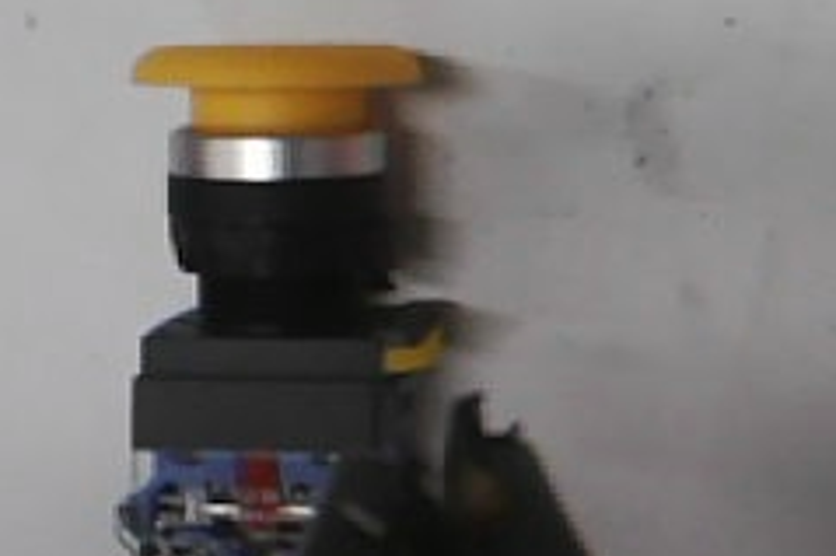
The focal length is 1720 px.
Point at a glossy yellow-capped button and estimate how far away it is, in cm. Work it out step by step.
Location: (250, 89)
Endpoints: (278, 47), (278, 134)
Span in the image = 134 - 47 = 87 px
Real span ≈ 1.2 cm
Depth = focal length × real span / span in the image = 1720 × 1.2 / 87 = 23.7 cm
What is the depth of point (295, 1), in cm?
25.2
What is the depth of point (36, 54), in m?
0.257
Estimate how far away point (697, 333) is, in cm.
24.2
